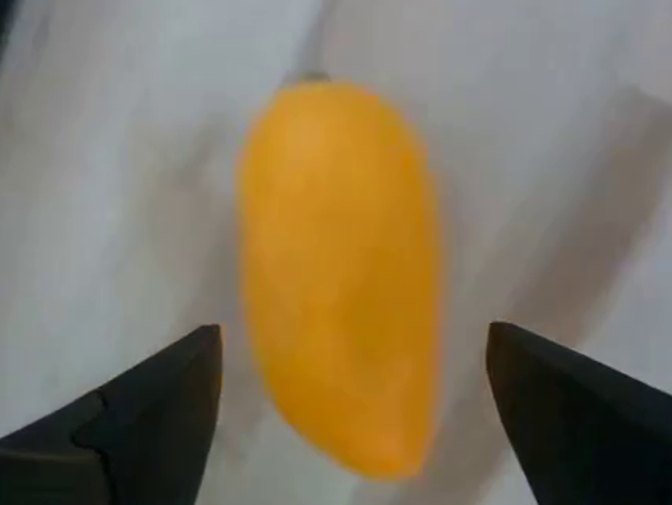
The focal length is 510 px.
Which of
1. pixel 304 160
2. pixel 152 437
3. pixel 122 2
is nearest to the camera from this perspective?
pixel 152 437

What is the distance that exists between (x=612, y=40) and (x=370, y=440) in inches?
5.76

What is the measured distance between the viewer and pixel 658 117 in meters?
0.172

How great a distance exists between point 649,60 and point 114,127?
0.179 m

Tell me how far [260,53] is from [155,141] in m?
0.047

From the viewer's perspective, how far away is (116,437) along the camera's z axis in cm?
6.0

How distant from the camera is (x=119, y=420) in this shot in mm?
64

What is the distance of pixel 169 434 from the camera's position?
0.076 m

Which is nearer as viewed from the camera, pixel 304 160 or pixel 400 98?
pixel 304 160

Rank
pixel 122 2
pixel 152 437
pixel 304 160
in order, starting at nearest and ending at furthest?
pixel 152 437 → pixel 304 160 → pixel 122 2

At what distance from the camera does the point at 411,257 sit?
13.6 cm

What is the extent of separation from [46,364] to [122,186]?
0.255 feet

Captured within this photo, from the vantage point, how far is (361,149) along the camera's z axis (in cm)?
13.4

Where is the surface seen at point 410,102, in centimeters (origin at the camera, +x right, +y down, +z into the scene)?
(2.4, -5.0, 17.3)

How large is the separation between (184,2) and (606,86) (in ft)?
0.465

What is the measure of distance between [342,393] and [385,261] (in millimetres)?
38

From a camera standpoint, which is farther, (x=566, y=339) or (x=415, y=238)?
(x=566, y=339)

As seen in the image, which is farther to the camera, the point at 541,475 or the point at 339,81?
the point at 339,81

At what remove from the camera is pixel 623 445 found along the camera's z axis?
6.9 centimetres

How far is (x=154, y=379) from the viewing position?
0.077m

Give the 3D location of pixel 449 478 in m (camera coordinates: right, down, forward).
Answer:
(0.043, 0.086, 0.195)

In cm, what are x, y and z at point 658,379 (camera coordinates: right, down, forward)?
(11.4, 4.5, 18.6)

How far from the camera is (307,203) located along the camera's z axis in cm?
13.3
